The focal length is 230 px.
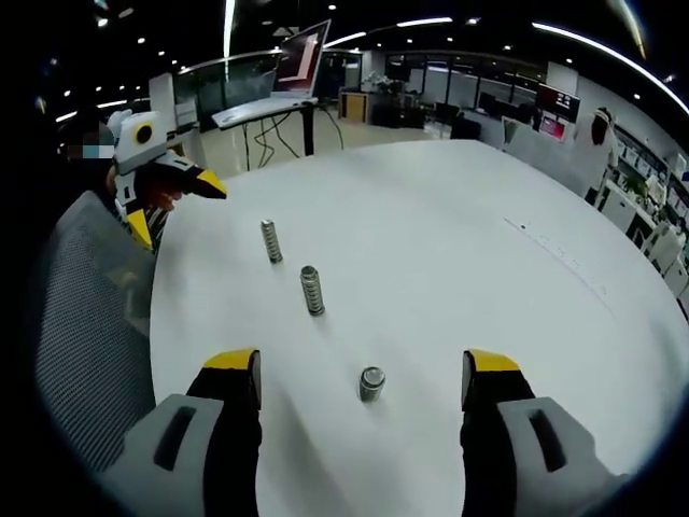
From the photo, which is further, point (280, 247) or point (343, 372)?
point (280, 247)

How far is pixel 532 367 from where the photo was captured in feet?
0.51

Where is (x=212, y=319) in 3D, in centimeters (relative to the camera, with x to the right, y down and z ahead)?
(-15.0, 7.0, 20.3)

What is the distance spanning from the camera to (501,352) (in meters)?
0.18

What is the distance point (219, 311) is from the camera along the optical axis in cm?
21.1

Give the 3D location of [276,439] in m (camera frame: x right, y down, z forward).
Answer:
(-0.059, 0.143, 0.124)

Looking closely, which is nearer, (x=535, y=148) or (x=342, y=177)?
(x=342, y=177)

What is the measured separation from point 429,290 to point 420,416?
0.14 metres

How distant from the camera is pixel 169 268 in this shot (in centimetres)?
25.4

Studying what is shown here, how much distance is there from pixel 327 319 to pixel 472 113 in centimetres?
497.8

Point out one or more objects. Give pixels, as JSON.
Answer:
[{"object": "laptop", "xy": [301, 54]}]

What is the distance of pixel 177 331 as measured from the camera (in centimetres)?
18.5

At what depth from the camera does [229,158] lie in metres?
2.62

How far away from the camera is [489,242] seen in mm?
304

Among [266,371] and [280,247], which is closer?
[266,371]

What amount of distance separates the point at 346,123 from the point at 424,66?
2416mm

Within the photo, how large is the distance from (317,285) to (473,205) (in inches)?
13.75

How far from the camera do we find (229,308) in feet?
0.70
